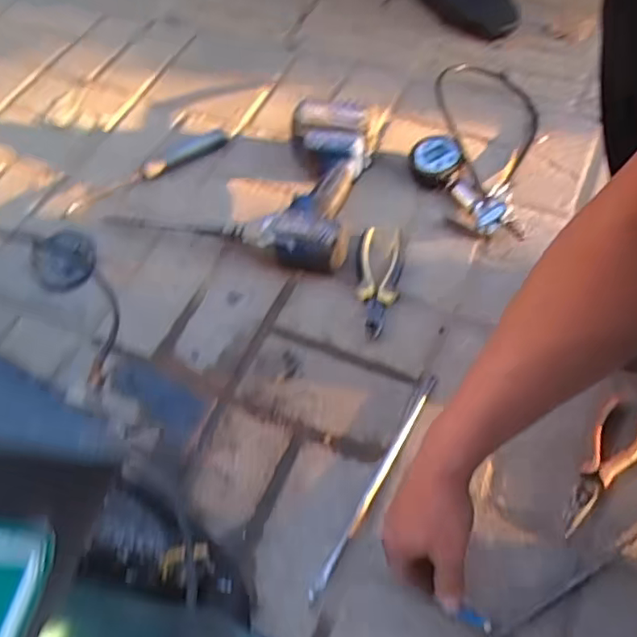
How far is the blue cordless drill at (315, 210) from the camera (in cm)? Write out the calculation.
Edges: (357, 103), (276, 260)
Actual size across the view ≈ 22.8 cm
Size in the image = √((357 - 276)² + (260 - 103)²) = 177 px
Focal length ≈ 600 px
Depth = focal length × actual size / size in the image = 600 × 22.8 / 177 = 77.3 cm
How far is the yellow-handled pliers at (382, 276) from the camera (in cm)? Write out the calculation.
Edges: (374, 226), (374, 340)
Actual size across the view ≈ 13.7 cm
Size in the image = 340 - 226 = 114 px
Depth = focal length × actual size / size in the image = 600 × 13.7 / 114 = 72.1 cm
